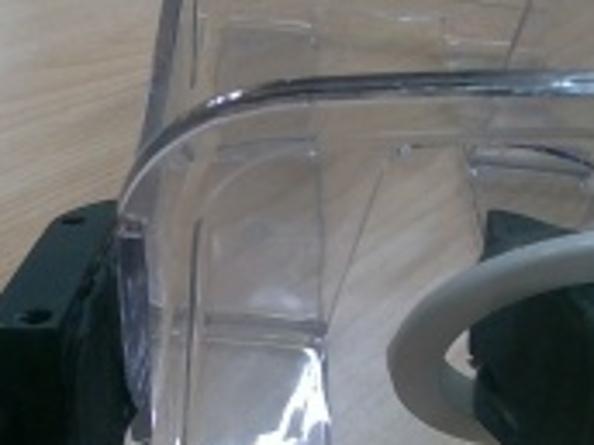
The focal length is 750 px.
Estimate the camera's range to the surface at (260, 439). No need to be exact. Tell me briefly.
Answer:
Approximately 8 inches.
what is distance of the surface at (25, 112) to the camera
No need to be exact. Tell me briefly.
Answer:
11 inches from the camera.
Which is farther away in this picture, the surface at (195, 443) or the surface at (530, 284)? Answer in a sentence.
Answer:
The surface at (195, 443) is the more distant one.
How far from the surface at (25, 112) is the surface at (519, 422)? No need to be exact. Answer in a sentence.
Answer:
My estimate is 9 inches.
